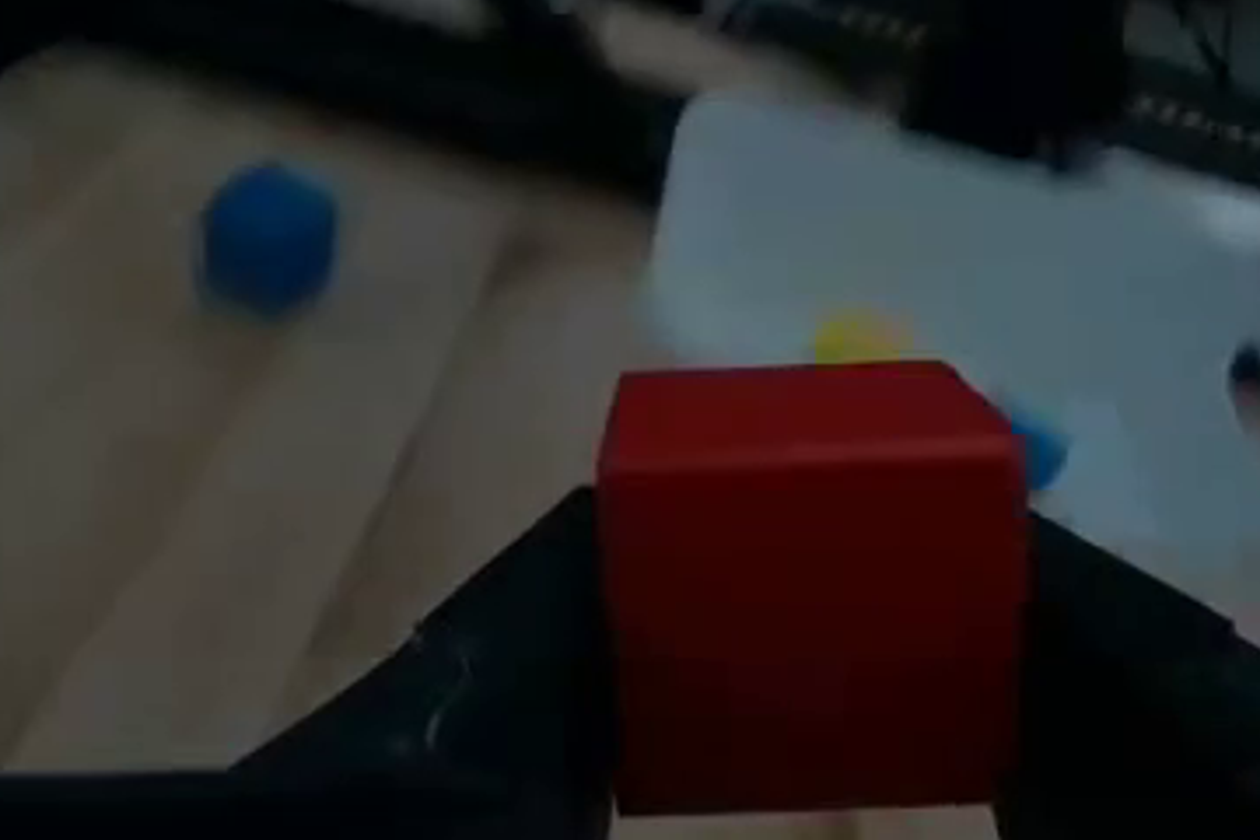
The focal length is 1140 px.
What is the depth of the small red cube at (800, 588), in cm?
8.2
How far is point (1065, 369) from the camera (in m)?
0.394
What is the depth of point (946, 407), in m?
0.088
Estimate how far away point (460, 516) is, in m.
0.311
